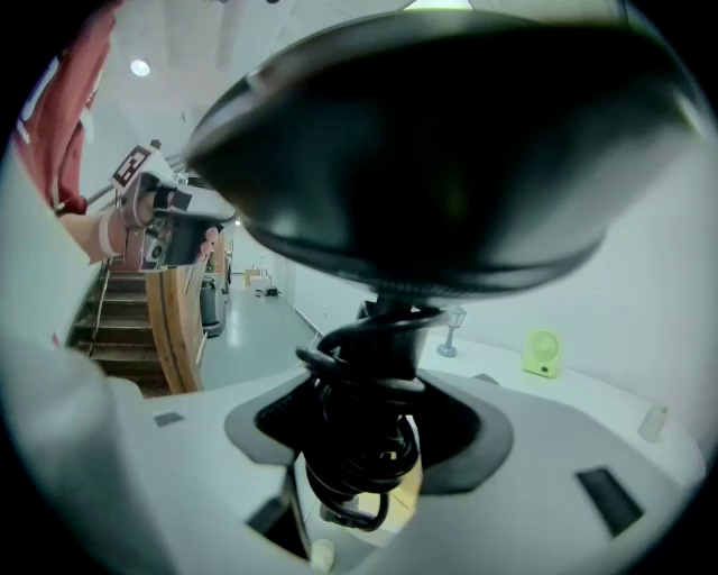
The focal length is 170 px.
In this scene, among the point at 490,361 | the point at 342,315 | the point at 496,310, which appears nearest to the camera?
the point at 490,361

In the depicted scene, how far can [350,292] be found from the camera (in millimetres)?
1596

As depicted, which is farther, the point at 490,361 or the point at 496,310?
the point at 496,310

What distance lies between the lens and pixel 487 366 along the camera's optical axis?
471 mm

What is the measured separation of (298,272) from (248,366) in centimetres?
181.8

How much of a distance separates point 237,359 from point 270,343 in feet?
1.566

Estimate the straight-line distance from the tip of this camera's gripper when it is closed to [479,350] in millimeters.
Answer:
719

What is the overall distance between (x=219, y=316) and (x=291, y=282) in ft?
5.396

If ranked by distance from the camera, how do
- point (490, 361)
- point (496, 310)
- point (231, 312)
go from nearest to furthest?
point (490, 361), point (496, 310), point (231, 312)

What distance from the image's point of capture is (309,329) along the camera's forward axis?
2328mm

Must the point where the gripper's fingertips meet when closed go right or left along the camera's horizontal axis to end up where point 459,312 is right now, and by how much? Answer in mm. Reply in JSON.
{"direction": "right", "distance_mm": 336}

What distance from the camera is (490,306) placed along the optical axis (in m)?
0.672

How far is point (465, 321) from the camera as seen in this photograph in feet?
2.521

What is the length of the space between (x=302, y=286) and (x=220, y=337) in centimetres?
140.4

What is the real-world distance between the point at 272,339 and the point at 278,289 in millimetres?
2525

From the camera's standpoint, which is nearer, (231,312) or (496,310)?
(496,310)

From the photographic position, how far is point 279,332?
2.053 m

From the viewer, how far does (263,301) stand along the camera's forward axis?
10.108 ft

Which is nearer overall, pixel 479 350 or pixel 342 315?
pixel 479 350

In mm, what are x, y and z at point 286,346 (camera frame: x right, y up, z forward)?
(-875, -728, 1780)

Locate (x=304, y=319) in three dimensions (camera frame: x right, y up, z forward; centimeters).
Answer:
(-93.8, -58.5, 261.2)

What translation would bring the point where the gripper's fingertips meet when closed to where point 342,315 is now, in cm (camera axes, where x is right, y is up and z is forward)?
(-19.4, -27.0, 158.7)

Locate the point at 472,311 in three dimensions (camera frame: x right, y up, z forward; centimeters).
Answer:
(54.7, -14.0, 74.0)

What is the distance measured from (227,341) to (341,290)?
4.712ft

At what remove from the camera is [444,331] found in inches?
33.39

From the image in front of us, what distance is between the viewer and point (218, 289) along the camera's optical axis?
1.609 metres
